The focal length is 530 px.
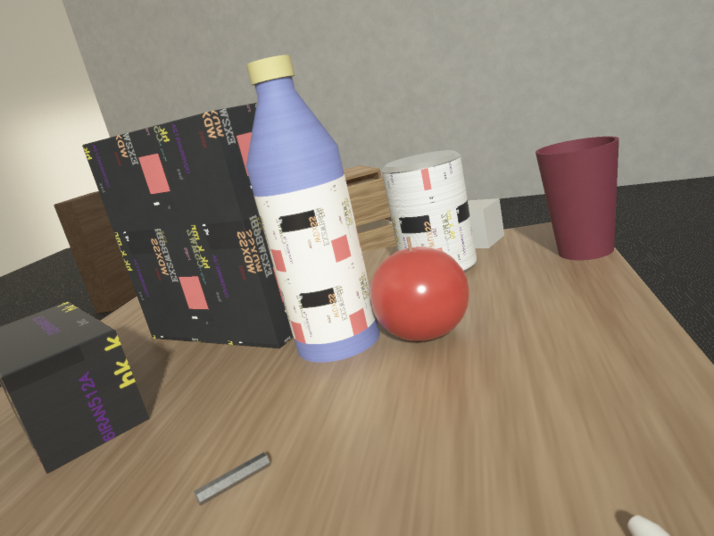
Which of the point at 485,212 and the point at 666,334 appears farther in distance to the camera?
the point at 485,212

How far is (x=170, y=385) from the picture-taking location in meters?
0.409

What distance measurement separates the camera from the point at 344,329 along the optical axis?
0.382 meters

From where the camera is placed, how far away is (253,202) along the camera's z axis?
0.406 metres

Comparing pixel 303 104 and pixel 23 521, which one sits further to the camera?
pixel 303 104

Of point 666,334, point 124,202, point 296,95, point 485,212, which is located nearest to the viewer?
point 666,334

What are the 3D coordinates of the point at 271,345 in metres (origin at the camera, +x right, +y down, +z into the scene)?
(-0.069, 0.062, 0.431)

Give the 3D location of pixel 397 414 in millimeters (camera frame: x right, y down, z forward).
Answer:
(23, 84, 307)

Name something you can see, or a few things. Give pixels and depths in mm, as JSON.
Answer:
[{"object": "can", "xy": [431, 205], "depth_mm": 471}, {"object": "box", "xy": [193, 229], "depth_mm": 428}]

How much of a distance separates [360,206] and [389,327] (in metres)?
1.161

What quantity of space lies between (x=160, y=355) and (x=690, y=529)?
404mm

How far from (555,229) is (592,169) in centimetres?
6.4

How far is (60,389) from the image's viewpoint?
12.87 inches

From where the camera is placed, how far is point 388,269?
1.207 ft

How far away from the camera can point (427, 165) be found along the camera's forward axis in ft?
1.515

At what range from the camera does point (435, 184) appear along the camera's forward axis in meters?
0.466

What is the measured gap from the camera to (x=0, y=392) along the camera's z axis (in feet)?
1.543

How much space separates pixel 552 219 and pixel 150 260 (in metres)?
0.359
